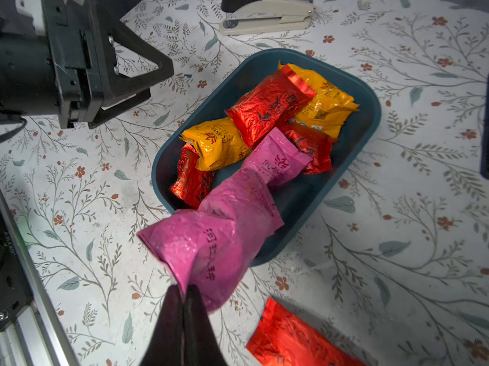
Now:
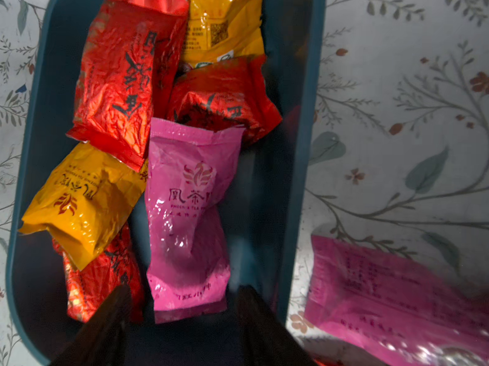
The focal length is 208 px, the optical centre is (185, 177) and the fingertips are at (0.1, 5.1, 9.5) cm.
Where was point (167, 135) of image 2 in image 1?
[275, 139]
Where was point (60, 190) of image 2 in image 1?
[210, 130]
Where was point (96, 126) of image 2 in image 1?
[241, 116]
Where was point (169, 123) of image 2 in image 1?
[281, 134]
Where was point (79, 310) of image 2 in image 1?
[179, 190]
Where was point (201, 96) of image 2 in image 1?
[297, 135]
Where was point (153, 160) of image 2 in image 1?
[264, 144]
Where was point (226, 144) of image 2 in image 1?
[298, 161]
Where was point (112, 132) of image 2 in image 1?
[247, 123]
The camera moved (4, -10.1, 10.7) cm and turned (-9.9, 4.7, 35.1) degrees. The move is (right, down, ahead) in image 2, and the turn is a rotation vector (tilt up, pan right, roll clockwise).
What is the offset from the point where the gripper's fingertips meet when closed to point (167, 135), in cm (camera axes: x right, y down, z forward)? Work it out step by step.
Match in image 1: (275, 139)
Lens distortion: small
With the camera's turn undone = (275, 139) rotated by (9.9, -4.7, -35.1) degrees = (211, 61)
Parallax in y = 61 - 135 = -74 px
Pixels from centre = 61 - 177 = -116 px
Depth = (focal length × move down - pixels from centre × move ahead) / parallax = (208 × (-10.1) - (-116) × 10.7) / (-74) = (-2100.8 - (-1241.2)) / (-74) = -859.6 / (-74) = 11.6 cm
Right of the camera = (x - centre x) × depth / focal length = (167 - 185) × 11.6 / 208 = -1.0 cm
Down from the camera = (y - centre y) × depth / focal length = (135 - 177) × 11.6 / 208 = -2.3 cm
From the fingertips = (right, down, depth) - fingertips = (-1.0, -2.3, 11.6) - (0.1, 5.1, 9.5) = (-1.1, -7.4, 2.1) cm
Between the fingers? no
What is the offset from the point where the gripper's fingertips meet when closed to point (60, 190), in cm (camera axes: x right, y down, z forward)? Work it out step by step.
Match in image 1: (210, 130)
Lens distortion: small
With the camera's turn undone = (210, 130) rotated by (9.9, -4.7, -35.1) degrees = (150, 91)
Parallax in y = 91 - 190 = -99 px
Pixels from centre = 91 - 177 = -86 px
Depth = (focal length × move down - pixels from centre × move ahead) / parallax = (208 × (-10.1) - (-86) × 10.7) / (-99) = (-2100.8 - (-920.2)) / (-99) = -1180.6 / (-99) = 11.9 cm
Right of the camera = (x - centre x) × depth / focal length = (60 - 185) × 11.9 / 208 = -7.2 cm
Down from the camera = (y - centre y) × depth / focal length = (190 - 177) × 11.9 / 208 = 0.7 cm
From the fingertips = (right, down, depth) - fingertips = (-7.2, 0.7, 11.9) - (0.1, 5.1, 9.5) = (-7.3, -4.4, 2.4) cm
Between the fingers? no
